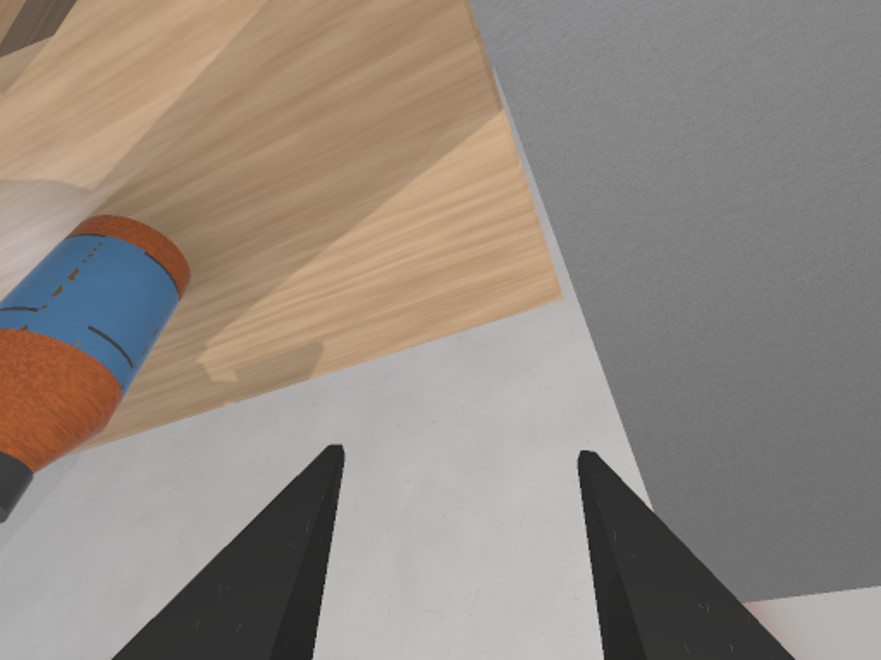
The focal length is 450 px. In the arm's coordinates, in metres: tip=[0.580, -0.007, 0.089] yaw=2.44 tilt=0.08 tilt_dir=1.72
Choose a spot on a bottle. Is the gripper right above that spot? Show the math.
Bottle: at (80, 341)
Going straight down, the gripper lands at: (446, 212)
Error right in the image ≈ -0.131 m
Error up in the image ≈ -0.006 m
Image right, in the arm's axes = (cos(yaw), sin(yaw)) = (cos(2.44), sin(2.44)) = (-0.764, 0.645)
Image up, in the arm's axes = (-sin(yaw), cos(yaw)) = (-0.645, -0.764)
Move = error right × image right + error up × image up = -0.131 × (-0.764, 0.645) + (-0.006) × (-0.645, -0.764) = (0.104, -0.080) m
Target = tip + move = (0.580, -0.007) + (0.104, -0.080) = (0.684, -0.087) m
Distance to move = √(0.104² + (-0.080)²) = 0.131 m
Lined up (within 0.02 m)? 0.131 ≥ 0.02, so no
